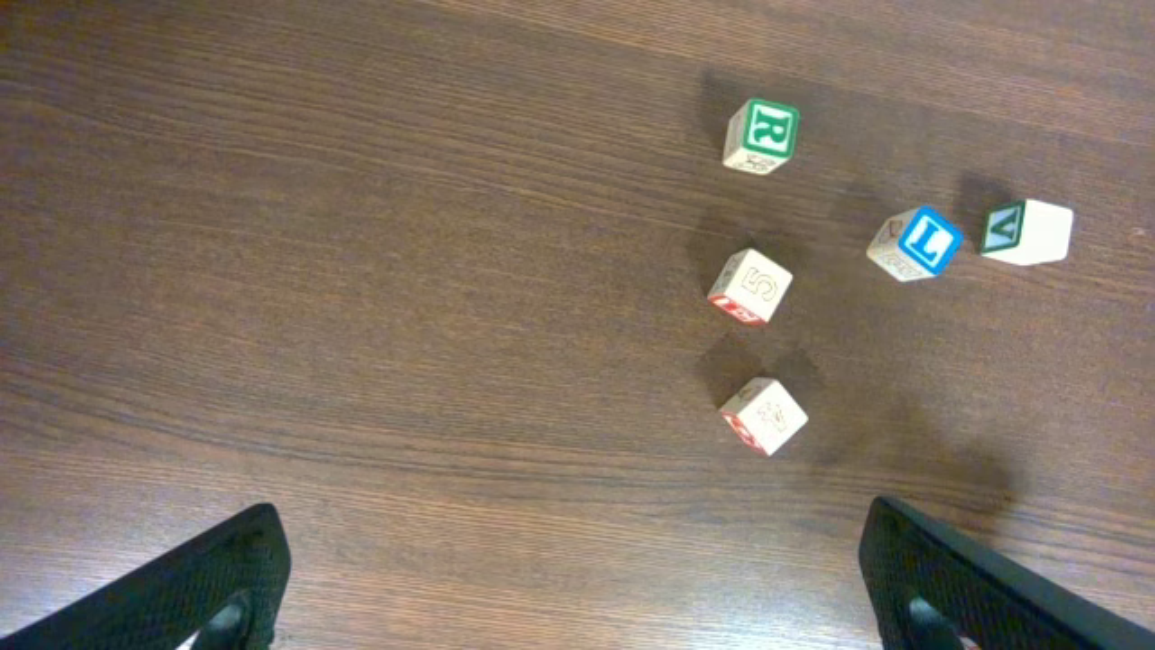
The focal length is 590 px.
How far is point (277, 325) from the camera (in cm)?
32.4
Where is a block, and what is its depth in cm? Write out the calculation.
Pixel: (915, 242)
Edge pixels: (887, 222), (945, 268)
Size in pixels = √((945 - 887)² + (268 - 222)²) = 74 px
Actual size ≈ 4.2 cm
Depth = focal length × actual size / size in pixels = 590 × 4.2 / 74 = 33.5 cm
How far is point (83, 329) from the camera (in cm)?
31.3
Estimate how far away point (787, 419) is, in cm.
32.1
